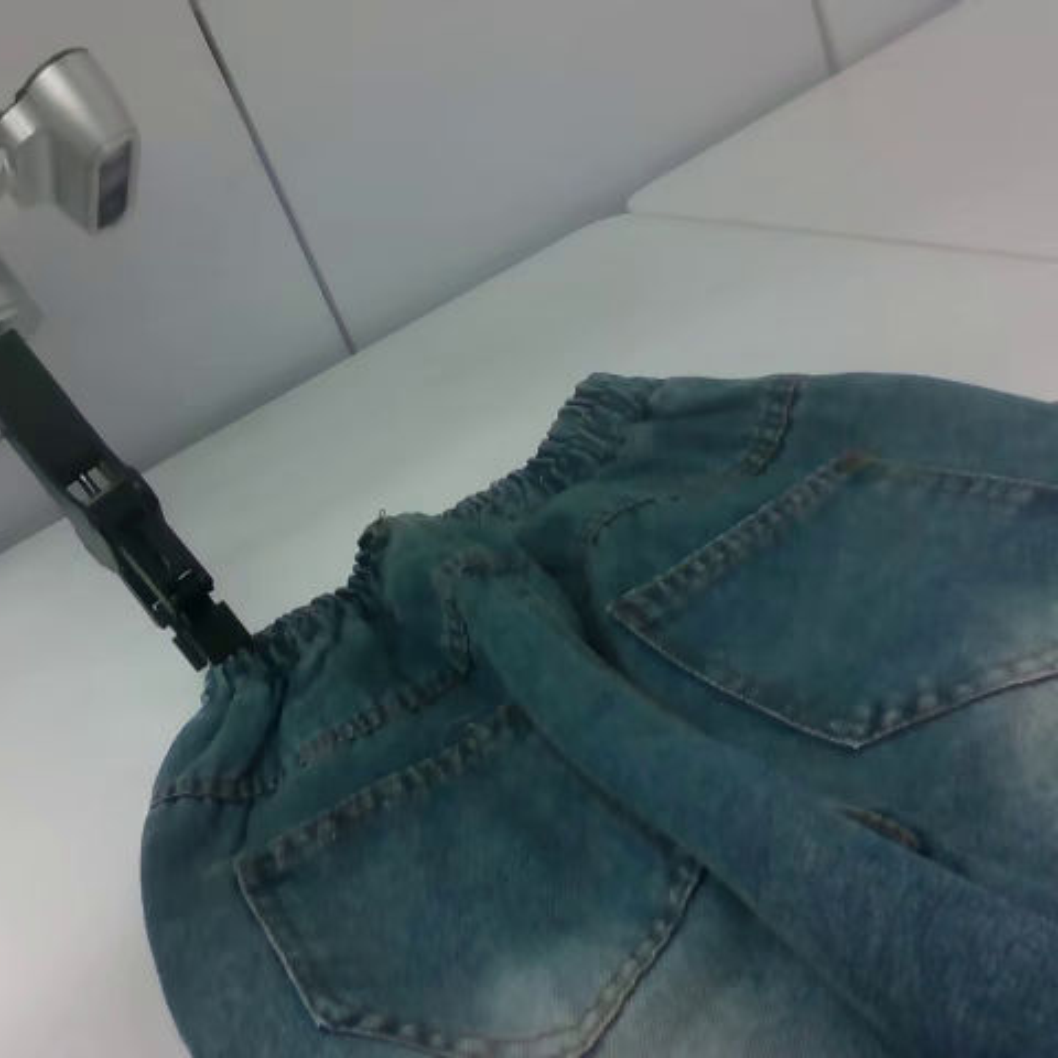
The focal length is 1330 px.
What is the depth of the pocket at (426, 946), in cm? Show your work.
Real size ≈ 10.0 cm
Edge pixels: (311, 1012), (635, 828)
Size in pixels = √((635 − 311)² + (1012 − 828)²) = 373 px
Depth = focal length × real size / size in pixels = 1330 × 10.0 / 373 = 35.7 cm
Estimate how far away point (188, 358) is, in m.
0.818
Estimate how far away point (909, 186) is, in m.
0.702
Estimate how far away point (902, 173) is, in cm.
72.1
